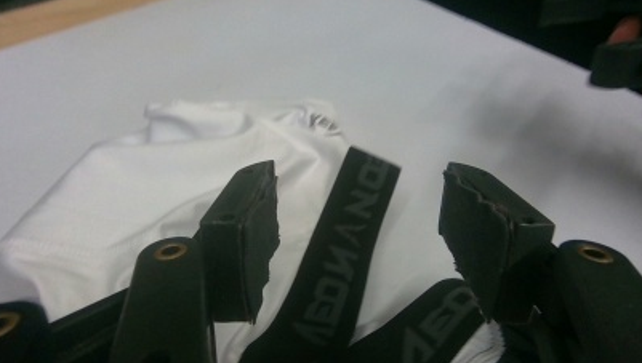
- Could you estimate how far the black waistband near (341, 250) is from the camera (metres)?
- Looks like 0.190 metres.
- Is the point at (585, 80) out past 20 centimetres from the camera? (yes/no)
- yes
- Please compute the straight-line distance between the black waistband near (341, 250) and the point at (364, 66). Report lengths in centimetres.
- Around 21.2 centimetres.
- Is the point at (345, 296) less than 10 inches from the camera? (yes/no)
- yes
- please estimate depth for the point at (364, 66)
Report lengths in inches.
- Looks like 13.3 inches.
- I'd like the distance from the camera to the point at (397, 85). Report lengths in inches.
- The point at (397, 85) sits about 12.7 inches away.
